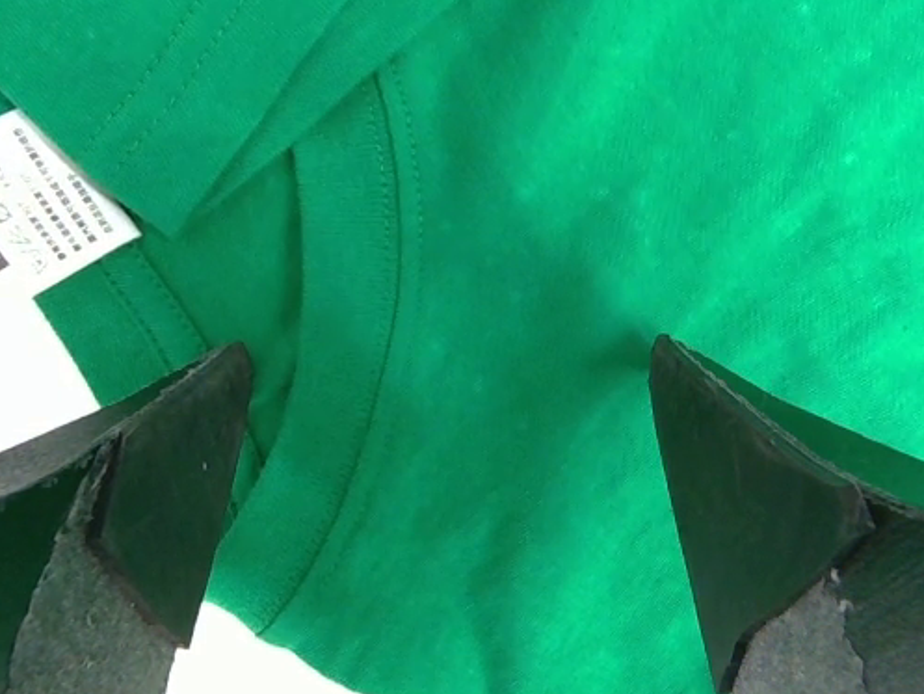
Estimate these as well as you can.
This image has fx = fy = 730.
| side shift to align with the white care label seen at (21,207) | left 3.1 in |
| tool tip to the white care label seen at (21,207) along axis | 0.5 in |
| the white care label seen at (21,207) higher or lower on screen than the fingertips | higher |
